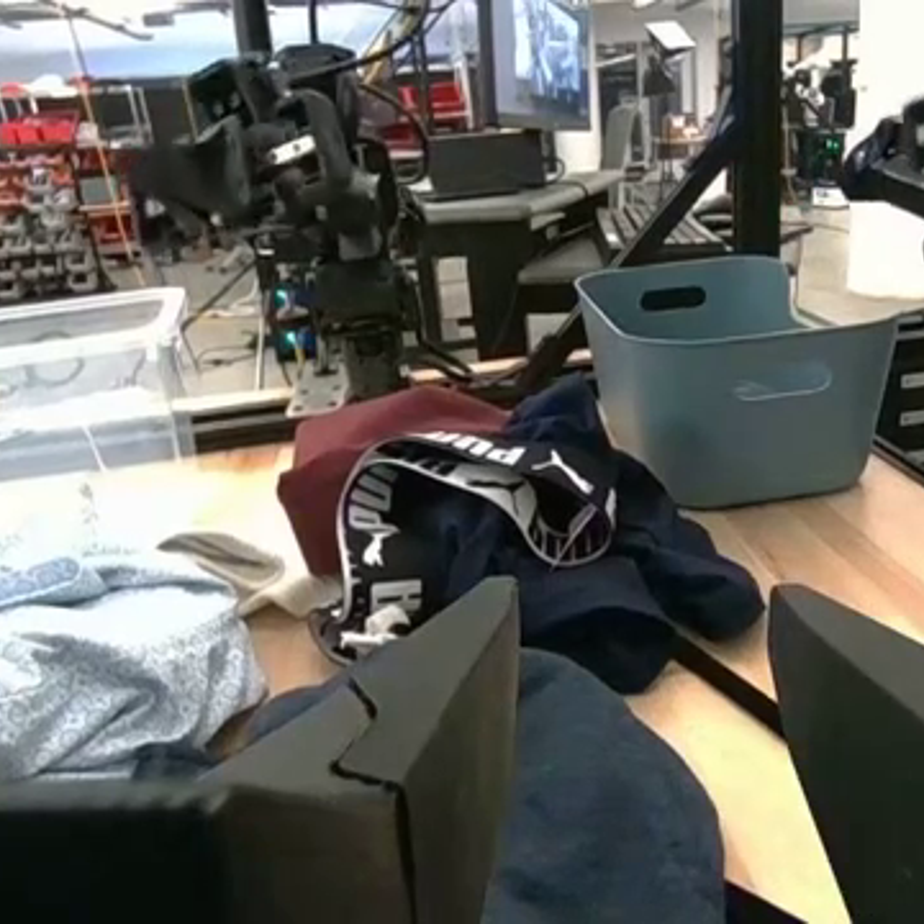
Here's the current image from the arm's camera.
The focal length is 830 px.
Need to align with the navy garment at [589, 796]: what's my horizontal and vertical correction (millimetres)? 3 to the left; 181 down
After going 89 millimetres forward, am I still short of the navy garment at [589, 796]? Yes
